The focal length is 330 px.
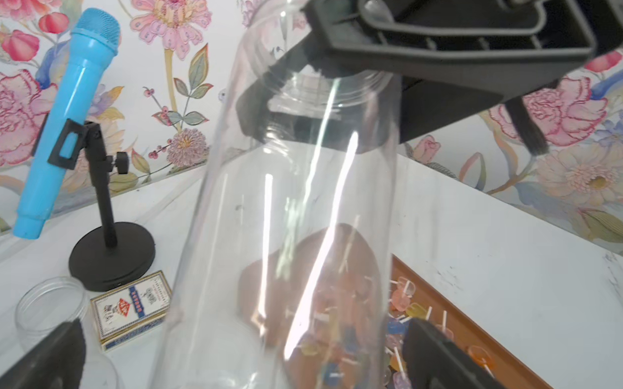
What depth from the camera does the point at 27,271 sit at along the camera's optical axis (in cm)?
39.3

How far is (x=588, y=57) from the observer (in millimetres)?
101

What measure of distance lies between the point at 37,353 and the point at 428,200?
659mm

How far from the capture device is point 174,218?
52.1cm

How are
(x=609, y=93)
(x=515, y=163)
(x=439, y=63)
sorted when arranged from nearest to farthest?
1. (x=439, y=63)
2. (x=609, y=93)
3. (x=515, y=163)

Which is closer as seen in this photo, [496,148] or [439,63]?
[439,63]

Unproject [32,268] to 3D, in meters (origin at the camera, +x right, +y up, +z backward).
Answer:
(-0.373, -0.096, -0.398)

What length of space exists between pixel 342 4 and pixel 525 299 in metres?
0.535

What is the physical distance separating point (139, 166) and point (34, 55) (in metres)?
0.247

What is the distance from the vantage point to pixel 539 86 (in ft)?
0.367

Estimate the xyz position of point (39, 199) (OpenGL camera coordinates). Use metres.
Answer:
(-0.268, -0.007, -0.288)

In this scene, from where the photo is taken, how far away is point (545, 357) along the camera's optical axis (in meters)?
0.452

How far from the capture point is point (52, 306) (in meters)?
0.246

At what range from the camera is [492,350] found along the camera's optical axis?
43.9 centimetres

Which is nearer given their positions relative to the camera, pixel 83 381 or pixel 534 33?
pixel 534 33

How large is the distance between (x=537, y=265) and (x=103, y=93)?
707 millimetres

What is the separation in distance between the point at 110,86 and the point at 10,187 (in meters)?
0.210

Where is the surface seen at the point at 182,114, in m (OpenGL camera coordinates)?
(-0.253, 0.146, -0.610)

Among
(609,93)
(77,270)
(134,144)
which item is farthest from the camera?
(609,93)

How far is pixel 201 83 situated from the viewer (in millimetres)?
611

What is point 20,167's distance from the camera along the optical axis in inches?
17.09

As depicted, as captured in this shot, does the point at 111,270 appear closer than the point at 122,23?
Yes

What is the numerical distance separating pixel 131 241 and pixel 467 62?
18.39 inches
